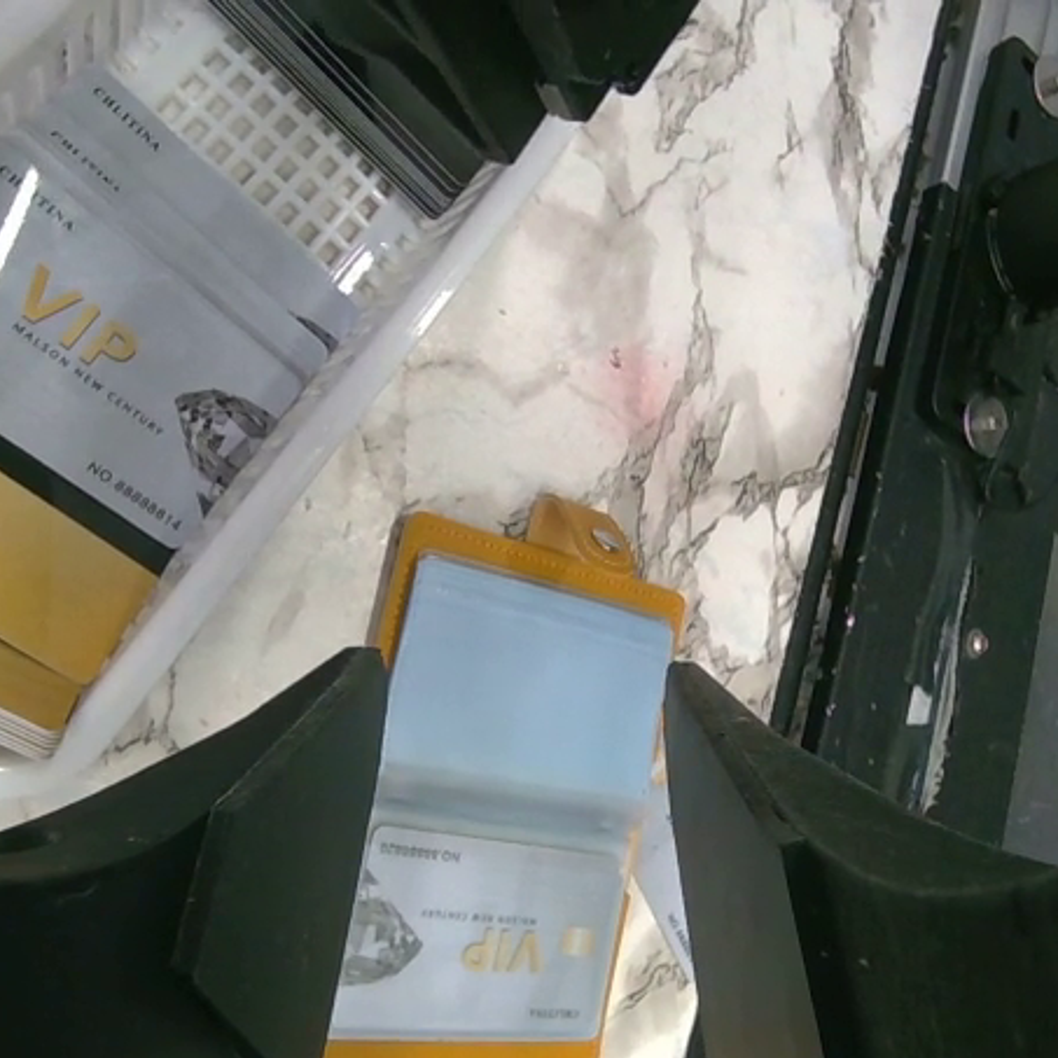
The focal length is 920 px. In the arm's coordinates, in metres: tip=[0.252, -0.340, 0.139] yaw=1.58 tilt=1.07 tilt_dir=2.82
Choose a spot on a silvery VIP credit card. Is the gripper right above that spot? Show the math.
Silvery VIP credit card: at (484, 940)
Spot straight below the gripper: (310, 678)
Gap right in the image ≈ 0.051 m
Gap up in the image ≈ -0.076 m
Image right, in the arm's axes = (cos(yaw), sin(yaw)) = (cos(1.58), sin(1.58)) = (-0.009, 1.000)
Image up, in the arm's axes = (-sin(yaw), cos(yaw)) = (-1.000, -0.009)
Move = gap right · image right + gap up · image up = 0.051 · (-0.009, 1.000) + (-0.076) · (-1.000, -0.009) = (0.076, 0.052) m
Goal = tip + move = (0.252, -0.340) + (0.076, 0.052) = (0.328, -0.288) m
Length of the move = √(0.076² + 0.052²) = 0.092 m
Lined up (within 0.02 m)? 0.092 ≥ 0.02, so no
